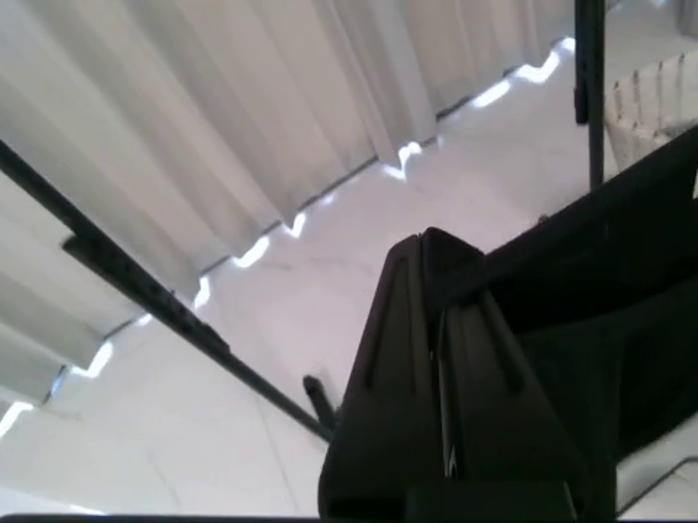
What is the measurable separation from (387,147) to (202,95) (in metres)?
0.568

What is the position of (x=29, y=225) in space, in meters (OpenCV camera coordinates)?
(-0.744, -0.083, 1.172)

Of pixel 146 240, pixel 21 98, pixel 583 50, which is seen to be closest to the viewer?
pixel 583 50

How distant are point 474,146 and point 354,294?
633mm

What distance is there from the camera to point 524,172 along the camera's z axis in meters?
1.369

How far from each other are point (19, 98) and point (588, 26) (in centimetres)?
111.0

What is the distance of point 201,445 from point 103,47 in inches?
36.94

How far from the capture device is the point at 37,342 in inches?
54.04

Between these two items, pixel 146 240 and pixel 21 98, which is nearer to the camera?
pixel 21 98

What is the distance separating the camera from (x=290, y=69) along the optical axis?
1.295 metres

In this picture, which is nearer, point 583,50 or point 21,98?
point 583,50

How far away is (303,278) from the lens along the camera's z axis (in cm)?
142.4

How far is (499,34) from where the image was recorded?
1.491 metres

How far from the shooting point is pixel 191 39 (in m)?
1.139

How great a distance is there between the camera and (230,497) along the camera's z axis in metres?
1.089

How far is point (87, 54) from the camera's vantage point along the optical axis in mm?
1056

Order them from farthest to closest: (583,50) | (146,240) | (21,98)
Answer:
(146,240)
(21,98)
(583,50)

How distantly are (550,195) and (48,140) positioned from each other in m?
1.255

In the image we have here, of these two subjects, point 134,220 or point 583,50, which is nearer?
point 583,50

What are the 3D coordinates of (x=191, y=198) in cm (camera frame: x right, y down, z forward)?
(-44.7, -18.0, 140.6)

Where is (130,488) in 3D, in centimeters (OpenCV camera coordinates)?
(-52.8, 55.5, 119.4)

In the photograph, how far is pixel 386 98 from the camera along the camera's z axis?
1.429 m

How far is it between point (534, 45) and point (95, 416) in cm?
175.4
